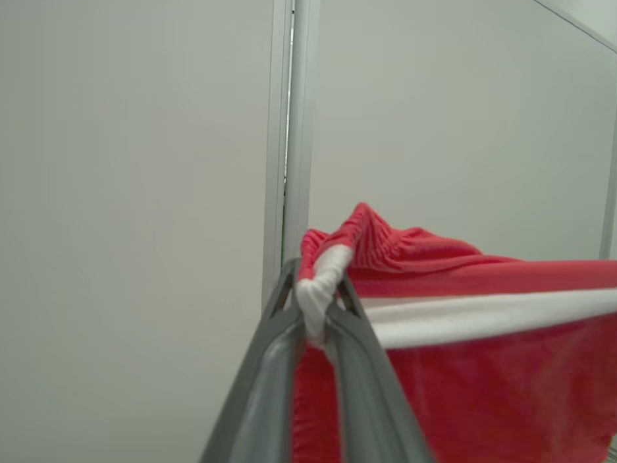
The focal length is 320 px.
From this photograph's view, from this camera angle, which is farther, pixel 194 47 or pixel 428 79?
pixel 428 79

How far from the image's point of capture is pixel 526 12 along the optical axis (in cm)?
64.6

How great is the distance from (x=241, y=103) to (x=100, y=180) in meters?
0.20

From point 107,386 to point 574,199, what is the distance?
1054 millimetres

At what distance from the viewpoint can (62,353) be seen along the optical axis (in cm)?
38.9

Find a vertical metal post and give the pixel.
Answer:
(300, 127)

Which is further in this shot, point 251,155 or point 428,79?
point 428,79

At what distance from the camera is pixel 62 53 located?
0.36 metres

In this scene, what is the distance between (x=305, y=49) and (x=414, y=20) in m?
0.22

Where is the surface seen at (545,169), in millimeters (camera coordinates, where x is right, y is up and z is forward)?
(553, 145, 730)

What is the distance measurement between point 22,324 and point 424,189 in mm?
614

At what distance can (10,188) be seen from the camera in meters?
0.35

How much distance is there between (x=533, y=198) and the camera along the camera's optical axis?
725mm

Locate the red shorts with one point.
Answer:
(523, 382)

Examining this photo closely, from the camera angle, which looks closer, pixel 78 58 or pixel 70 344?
pixel 78 58

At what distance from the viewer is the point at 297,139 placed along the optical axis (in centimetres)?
48.0

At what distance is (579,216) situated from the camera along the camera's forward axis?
80.9cm

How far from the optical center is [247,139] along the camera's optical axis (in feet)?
1.48

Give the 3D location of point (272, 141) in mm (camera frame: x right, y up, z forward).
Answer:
(-50, 127, 465)
